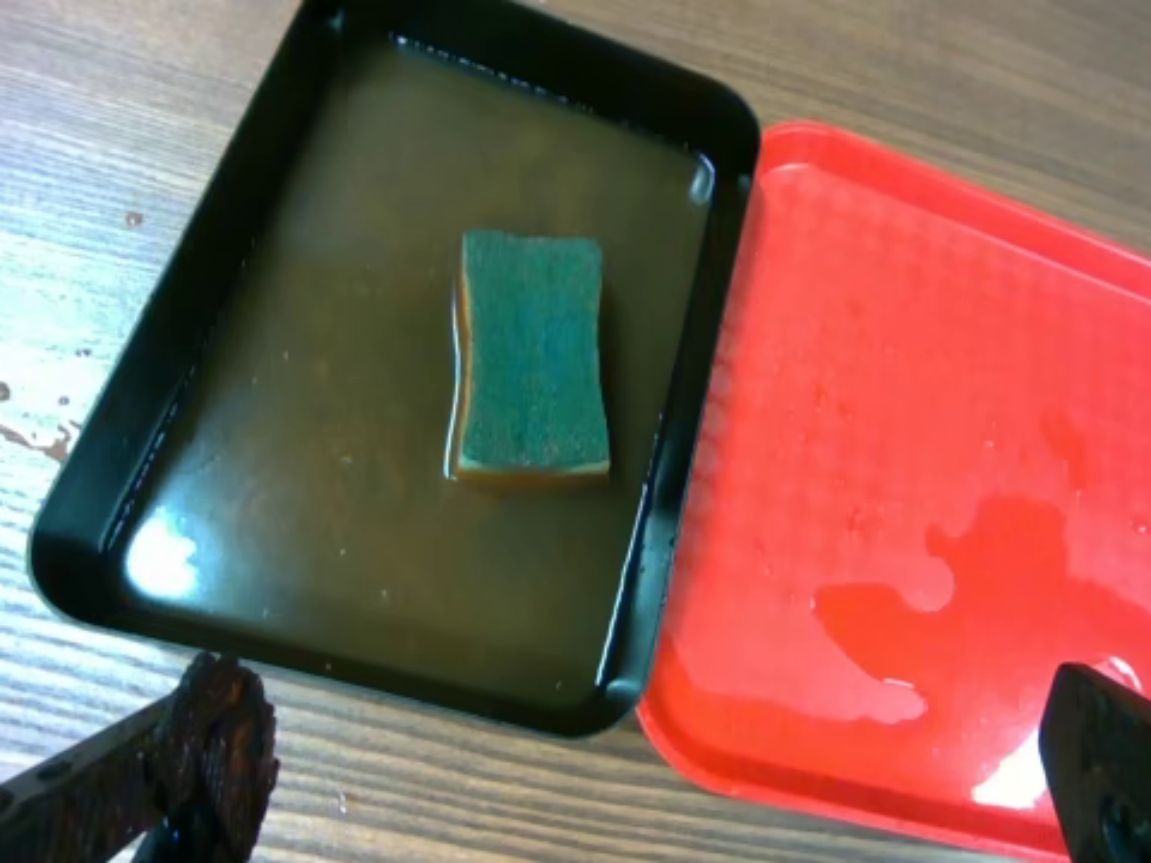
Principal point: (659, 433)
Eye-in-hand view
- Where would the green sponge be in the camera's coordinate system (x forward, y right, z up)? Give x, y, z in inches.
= [10.9, -1.7, 0.2]
